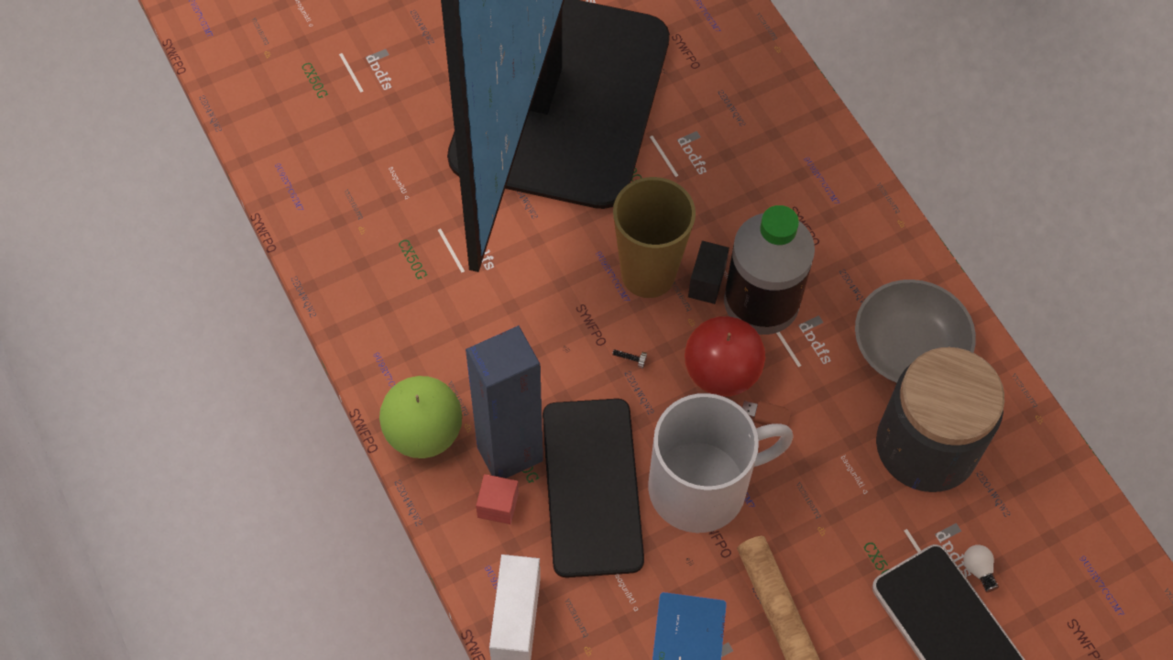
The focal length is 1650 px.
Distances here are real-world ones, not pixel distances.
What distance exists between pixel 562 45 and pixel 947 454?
0.52 m

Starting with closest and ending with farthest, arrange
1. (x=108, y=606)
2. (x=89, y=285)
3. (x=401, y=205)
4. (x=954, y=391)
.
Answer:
(x=954, y=391) < (x=401, y=205) < (x=108, y=606) < (x=89, y=285)

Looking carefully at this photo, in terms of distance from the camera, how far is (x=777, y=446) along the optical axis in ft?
4.41

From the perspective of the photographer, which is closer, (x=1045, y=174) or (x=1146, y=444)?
(x=1146, y=444)

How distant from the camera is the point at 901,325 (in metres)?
1.44

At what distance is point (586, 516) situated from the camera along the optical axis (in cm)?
135.0

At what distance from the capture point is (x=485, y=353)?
121.4 centimetres

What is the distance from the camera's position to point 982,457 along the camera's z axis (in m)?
1.39

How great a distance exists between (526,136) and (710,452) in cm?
34.9

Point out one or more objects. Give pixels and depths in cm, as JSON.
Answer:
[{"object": "block", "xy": [497, 499], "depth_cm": 133.4}, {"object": "bottle", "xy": [769, 269], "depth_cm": 134.7}]

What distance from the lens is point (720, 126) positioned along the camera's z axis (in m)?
1.53

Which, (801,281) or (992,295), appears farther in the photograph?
(992,295)

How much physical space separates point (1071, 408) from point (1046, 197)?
1.028 feet

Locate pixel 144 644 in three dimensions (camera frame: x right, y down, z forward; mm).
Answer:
(-521, 371, 1941)

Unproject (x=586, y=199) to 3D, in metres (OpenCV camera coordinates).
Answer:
(0.000, -0.118, 1.485)

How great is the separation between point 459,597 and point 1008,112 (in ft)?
4.27

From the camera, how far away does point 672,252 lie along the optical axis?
1369mm

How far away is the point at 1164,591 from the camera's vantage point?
1.34 metres
